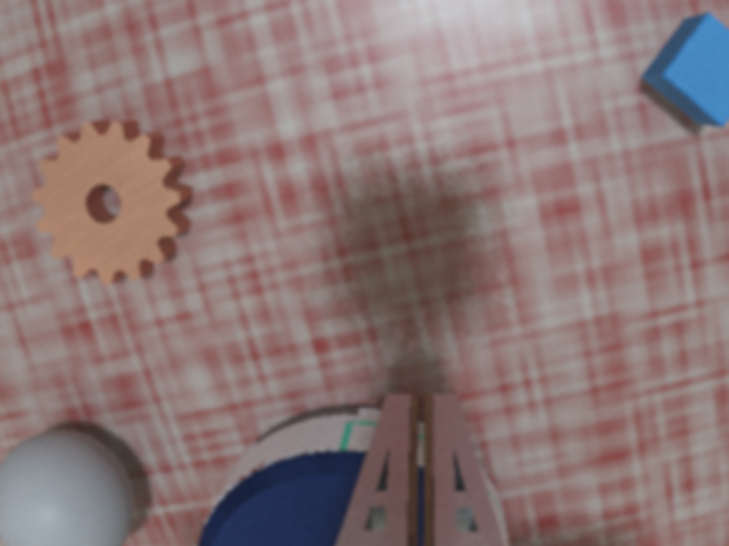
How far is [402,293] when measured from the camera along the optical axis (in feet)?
0.656

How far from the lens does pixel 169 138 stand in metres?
0.196

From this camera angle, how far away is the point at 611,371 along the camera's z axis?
20.0cm

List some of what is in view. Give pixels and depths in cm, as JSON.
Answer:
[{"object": "gear", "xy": [86, 205], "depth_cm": 19.1}, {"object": "ball", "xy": [62, 504], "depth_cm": 18.3}, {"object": "can", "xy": [295, 540], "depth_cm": 18.1}, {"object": "cube", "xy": [706, 70], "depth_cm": 16.0}]

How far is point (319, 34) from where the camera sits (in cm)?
18.6

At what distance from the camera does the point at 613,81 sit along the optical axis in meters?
0.182

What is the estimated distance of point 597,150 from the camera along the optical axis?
186 millimetres
